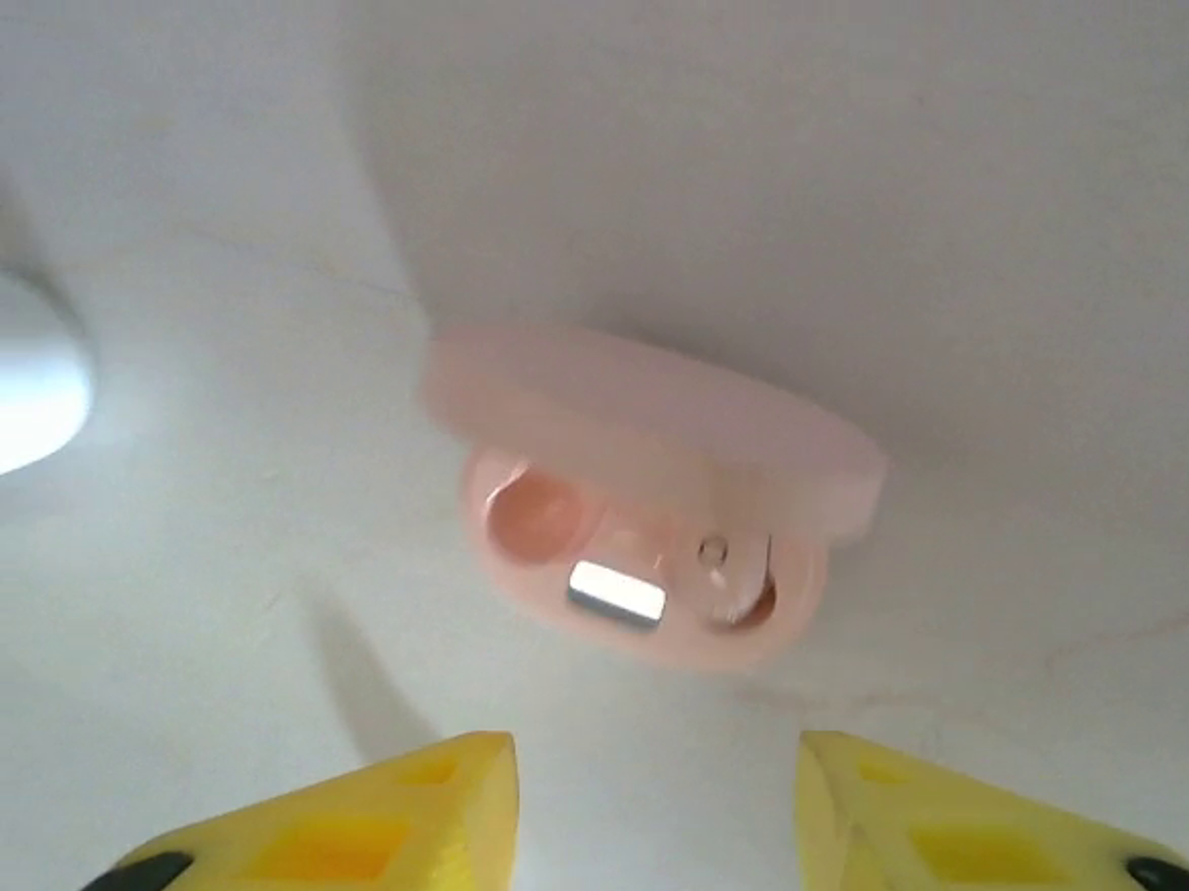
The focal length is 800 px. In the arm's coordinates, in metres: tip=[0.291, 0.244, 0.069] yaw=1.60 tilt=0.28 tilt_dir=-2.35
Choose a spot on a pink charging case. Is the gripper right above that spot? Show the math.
Pink charging case: at (660, 498)
Spot straight below the gripper: (698, 645)
Gap right in the image ≈ 0.000 m
Gap up in the image ≈ 0.034 m
Image right, in the arm's axes = (cos(yaw), sin(yaw)) = (cos(1.60), sin(1.60)) = (-0.029, 1.000)
Image up, in the arm's axes = (-sin(yaw), cos(yaw)) = (-1.000, -0.029)
Move = gap right × image right + gap up × image up = 0.000 × (-0.029, 1.000) + 0.034 × (-1.000, -0.029) = (-0.034, -0.001) m
Target = tip + move = (0.291, 0.244) + (-0.034, -0.001) = (0.257, 0.243) m
Length of the move = √((-0.034)² + (-0.001)²) = 0.034 m
Lined up (within 0.02 m)? 0.034 ≥ 0.02, so no
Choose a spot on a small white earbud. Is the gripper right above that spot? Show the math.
Small white earbud: at (719, 569)
Spot straight below the gripper: (698, 645)
Gap right in the image ≈ 0.003 m
Gap up in the image ≈ 0.015 m
Image right, in the arm's axes = (cos(yaw), sin(yaw)) = (cos(1.60), sin(1.60)) = (-0.029, 1.000)
Image up, in the arm's axes = (-sin(yaw), cos(yaw)) = (-1.000, -0.029)
Move = gap right × image right + gap up × image up = 0.003 × (-0.029, 1.000) + 0.015 × (-1.000, -0.029) = (-0.015, 0.003) m
Target = tip + move = (0.291, 0.244) + (-0.015, 0.003) = (0.276, 0.247) m
Length of the move = √((-0.015)² + 0.003²) = 0.015 m
Lined up (within 0.02 m)? 0.015 < 0.02, so yes
